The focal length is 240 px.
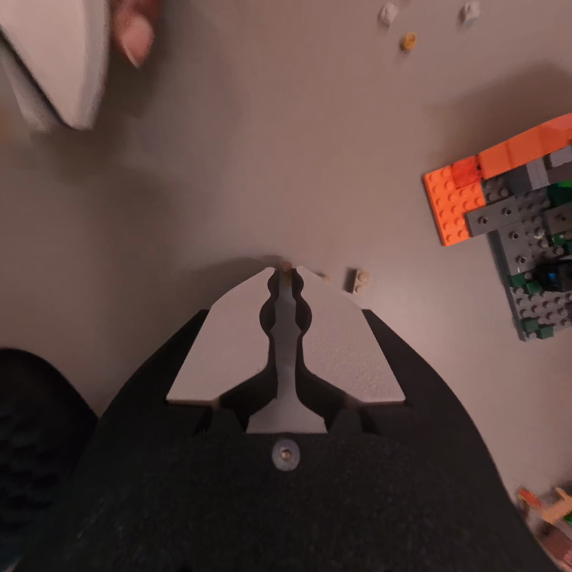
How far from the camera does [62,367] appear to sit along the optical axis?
0.16 meters

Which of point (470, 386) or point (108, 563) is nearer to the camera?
point (108, 563)

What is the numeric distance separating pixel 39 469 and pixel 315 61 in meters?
0.30

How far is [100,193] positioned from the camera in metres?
0.15

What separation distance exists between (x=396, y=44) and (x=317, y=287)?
0.17 metres

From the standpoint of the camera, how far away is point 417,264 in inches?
6.37

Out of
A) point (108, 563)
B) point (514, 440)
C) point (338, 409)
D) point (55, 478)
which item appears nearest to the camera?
point (108, 563)

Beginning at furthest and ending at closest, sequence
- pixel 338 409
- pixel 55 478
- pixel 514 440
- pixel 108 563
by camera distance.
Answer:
1. pixel 514 440
2. pixel 55 478
3. pixel 338 409
4. pixel 108 563

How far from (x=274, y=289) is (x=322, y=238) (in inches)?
2.47

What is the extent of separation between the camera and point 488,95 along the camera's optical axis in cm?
15.3

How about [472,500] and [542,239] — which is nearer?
[472,500]

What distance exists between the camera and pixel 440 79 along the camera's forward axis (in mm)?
152

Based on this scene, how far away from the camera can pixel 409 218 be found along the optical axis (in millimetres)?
159

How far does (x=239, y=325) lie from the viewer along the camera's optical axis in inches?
3.45

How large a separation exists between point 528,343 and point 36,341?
33.6 centimetres

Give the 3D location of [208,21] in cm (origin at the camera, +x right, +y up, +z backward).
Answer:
(-4.7, 16.1, -14.7)

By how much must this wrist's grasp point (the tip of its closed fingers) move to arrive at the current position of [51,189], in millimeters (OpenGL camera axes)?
(-150, 54, -10)

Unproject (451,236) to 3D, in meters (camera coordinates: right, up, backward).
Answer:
(0.107, 0.032, -0.155)

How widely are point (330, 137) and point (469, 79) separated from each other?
95 millimetres

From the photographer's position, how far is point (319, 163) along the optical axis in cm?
15.5

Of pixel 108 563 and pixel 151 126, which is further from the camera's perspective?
pixel 151 126

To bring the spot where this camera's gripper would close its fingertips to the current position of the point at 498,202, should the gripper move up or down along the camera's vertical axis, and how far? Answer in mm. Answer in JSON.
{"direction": "up", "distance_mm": 44}

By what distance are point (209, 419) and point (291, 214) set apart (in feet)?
0.42

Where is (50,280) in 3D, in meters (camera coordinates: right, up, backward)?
(-0.155, 0.004, -0.159)

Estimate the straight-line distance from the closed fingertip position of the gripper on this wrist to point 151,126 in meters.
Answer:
0.13

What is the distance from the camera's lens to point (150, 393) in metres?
0.07

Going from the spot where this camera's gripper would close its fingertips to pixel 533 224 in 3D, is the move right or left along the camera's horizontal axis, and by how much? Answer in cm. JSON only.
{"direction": "right", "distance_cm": 16.2}
